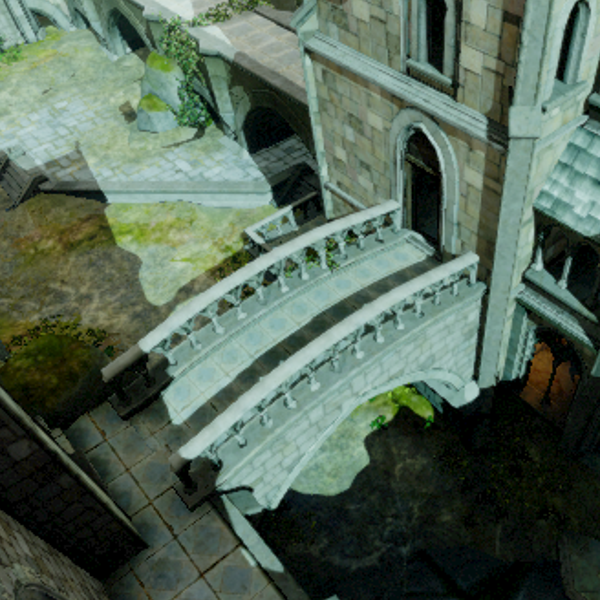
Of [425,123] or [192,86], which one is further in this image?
[192,86]

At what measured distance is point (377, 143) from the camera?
1675 centimetres

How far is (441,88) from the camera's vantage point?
1391 centimetres

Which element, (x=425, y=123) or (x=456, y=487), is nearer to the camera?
(x=425, y=123)

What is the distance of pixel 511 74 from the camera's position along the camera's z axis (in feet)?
38.8

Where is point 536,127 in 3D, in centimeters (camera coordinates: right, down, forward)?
(494, -354, 1177)

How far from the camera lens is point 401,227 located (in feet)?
58.2

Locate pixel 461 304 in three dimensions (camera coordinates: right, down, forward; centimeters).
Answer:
(438, 15, 1514)

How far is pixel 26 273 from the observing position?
29120 mm

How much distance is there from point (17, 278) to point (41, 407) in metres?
16.0

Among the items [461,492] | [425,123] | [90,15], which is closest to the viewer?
[425,123]

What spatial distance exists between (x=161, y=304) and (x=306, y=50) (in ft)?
42.8

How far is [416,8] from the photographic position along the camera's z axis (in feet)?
43.8

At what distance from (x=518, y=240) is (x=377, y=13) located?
629cm

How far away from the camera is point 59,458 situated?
976 cm

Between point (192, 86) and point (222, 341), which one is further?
point (192, 86)

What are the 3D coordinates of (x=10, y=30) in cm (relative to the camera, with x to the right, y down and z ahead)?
(-1713, -1626, 4199)

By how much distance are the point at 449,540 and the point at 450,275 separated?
28.8 feet

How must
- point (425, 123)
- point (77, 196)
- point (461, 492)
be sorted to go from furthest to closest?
point (77, 196)
point (461, 492)
point (425, 123)

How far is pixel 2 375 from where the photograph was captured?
49.8 feet

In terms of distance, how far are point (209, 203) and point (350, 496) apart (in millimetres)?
16711

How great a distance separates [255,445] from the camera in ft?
42.8

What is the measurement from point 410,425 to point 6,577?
47.1 ft
